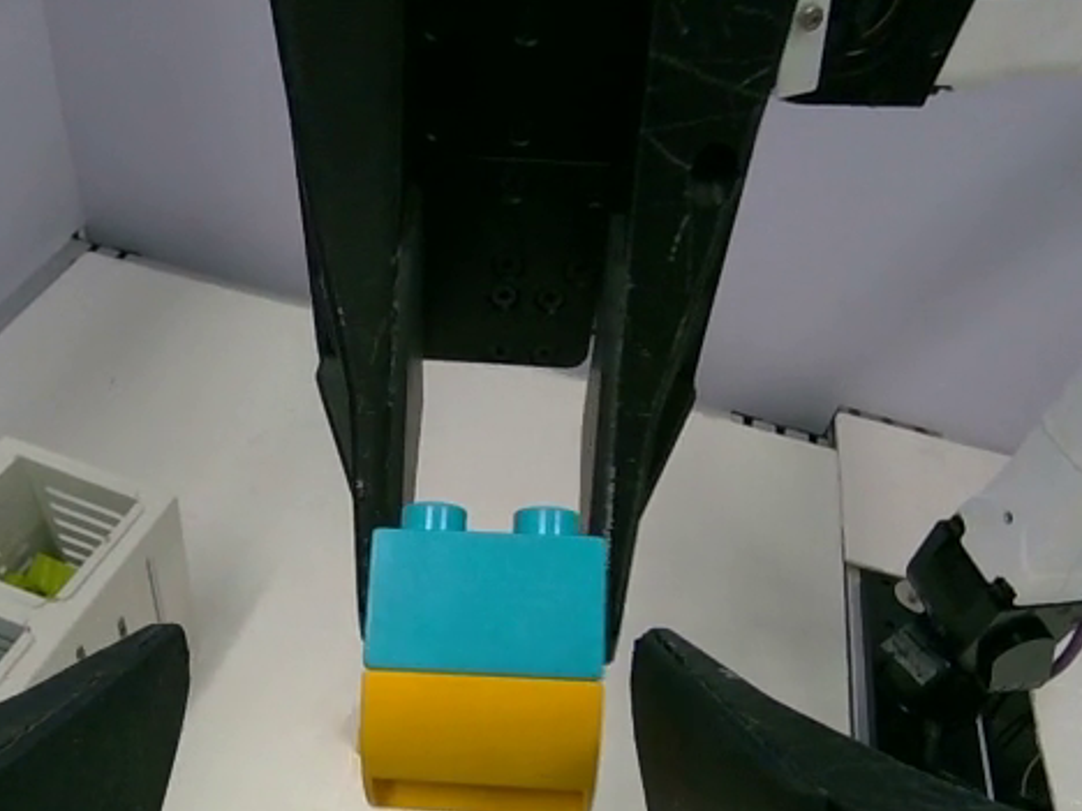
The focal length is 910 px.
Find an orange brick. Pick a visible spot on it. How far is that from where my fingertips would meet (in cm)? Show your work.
Where the fingertips would meet: pixel (401, 646), depth ≈ 14.9 cm
Orange brick: pixel (479, 749), depth ≈ 11.6 cm
Ahead = object depth - fingertip depth = 11.6 - 14.9 = -3.3 cm
Right of the fingertips ≈ 1.1 cm
Down from the fingertips ≈ 1.0 cm
Distance = √(ahead² + right² + down²) = √((-3.3)² + 1.1² + 1.0²) = 3.6 cm
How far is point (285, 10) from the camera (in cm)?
13.5
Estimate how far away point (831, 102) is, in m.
0.235
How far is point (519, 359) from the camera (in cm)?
20.4
